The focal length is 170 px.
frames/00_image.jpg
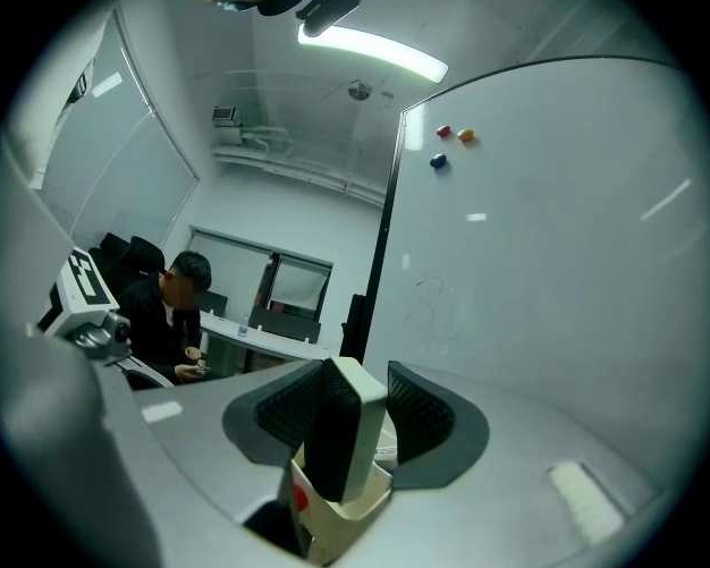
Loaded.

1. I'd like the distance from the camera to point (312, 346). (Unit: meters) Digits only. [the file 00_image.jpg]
1.74
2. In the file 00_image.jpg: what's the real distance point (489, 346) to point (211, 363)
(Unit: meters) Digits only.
2.20
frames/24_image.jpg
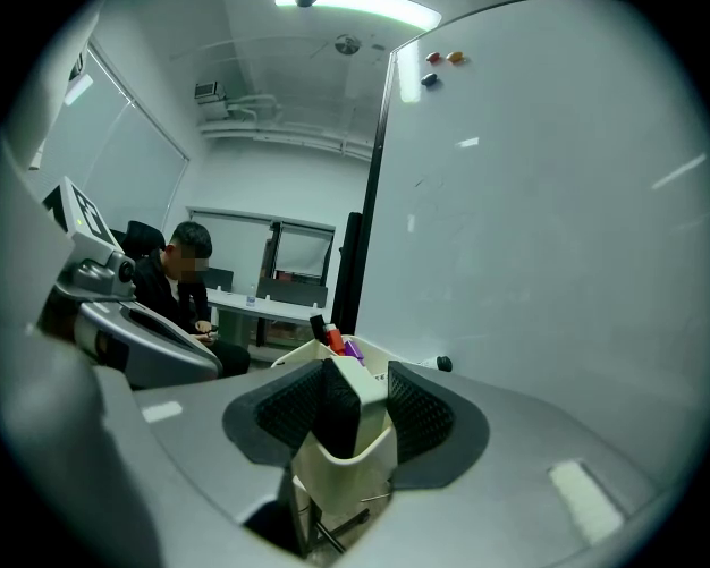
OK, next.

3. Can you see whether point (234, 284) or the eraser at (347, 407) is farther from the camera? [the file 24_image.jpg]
point (234, 284)
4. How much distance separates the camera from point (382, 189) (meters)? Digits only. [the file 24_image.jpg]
0.21
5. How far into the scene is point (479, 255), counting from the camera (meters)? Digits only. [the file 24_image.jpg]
0.12
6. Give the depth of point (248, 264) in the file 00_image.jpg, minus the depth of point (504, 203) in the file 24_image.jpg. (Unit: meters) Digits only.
1.87
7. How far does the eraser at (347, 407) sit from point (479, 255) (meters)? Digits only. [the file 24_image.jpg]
0.14
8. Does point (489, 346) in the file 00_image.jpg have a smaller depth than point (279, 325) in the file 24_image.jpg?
yes
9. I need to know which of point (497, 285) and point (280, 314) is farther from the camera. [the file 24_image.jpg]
point (280, 314)
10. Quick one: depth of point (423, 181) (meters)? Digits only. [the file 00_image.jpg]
0.25
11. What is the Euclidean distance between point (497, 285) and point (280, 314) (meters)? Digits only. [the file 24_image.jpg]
1.48
